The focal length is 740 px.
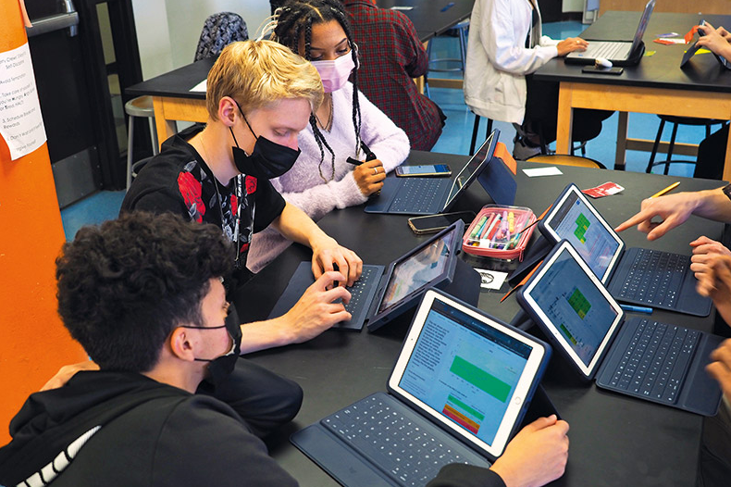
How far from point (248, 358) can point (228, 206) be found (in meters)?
0.54

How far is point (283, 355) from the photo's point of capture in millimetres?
1618

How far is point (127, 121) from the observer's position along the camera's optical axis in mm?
4837

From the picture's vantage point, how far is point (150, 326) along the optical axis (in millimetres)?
1016

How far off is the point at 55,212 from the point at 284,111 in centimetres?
91

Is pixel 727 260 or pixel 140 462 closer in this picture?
pixel 140 462

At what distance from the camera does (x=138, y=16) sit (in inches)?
184

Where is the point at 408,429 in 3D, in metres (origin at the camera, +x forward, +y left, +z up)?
(1.36, -0.08, -0.34)

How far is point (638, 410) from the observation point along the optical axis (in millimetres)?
1418

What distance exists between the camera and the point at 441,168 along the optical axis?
265 centimetres

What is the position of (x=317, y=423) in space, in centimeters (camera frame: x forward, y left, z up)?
(139, 9, -34)

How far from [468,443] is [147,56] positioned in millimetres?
4197

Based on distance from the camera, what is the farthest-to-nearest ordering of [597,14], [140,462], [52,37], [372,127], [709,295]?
[597,14]
[52,37]
[372,127]
[709,295]
[140,462]

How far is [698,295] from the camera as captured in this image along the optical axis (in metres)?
1.81

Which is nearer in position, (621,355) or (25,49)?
(621,355)

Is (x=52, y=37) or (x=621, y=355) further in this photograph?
(x=52, y=37)

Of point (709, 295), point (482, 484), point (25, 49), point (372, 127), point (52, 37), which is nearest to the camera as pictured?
point (482, 484)

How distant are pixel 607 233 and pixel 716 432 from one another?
569 mm

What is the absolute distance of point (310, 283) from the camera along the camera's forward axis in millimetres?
1910

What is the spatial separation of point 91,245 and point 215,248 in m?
0.17

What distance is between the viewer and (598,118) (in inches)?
155

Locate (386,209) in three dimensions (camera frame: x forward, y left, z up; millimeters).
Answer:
(2357, -66, 108)

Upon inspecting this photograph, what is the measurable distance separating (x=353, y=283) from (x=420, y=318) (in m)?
0.49
